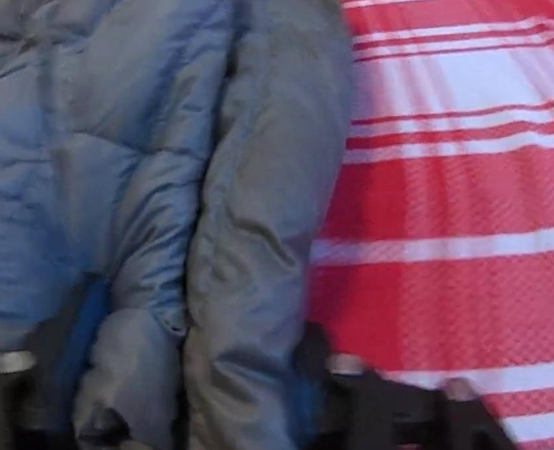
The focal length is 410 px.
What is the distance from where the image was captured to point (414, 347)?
10.5cm

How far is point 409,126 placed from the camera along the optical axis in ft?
0.490

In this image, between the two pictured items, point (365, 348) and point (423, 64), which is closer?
point (365, 348)

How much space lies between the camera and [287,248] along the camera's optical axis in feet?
0.333

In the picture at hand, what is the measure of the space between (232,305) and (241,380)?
0.018 m

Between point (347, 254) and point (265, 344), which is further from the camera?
point (347, 254)

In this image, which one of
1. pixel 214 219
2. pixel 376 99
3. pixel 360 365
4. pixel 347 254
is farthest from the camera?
pixel 376 99

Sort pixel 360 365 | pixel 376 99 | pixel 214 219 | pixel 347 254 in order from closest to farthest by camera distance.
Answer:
pixel 360 365 → pixel 214 219 → pixel 347 254 → pixel 376 99

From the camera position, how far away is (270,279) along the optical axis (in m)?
0.098

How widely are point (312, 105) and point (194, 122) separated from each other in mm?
37

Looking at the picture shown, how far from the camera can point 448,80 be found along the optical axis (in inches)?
6.24

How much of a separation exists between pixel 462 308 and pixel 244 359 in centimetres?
6.5

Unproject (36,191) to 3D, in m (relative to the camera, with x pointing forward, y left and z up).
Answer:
(0.110, 0.075, 0.010)

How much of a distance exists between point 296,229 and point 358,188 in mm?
45

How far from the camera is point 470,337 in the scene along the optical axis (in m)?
0.102

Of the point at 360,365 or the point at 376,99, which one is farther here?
the point at 376,99

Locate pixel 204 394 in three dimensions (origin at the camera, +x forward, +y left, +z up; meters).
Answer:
(0.088, 0.015, -0.040)

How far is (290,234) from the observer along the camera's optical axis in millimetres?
103

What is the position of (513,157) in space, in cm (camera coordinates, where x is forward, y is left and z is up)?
(12.8, -8.8, 2.1)

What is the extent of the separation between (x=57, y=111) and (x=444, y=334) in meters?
0.144

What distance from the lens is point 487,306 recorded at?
0.344 feet

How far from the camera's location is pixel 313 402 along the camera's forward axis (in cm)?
8.1
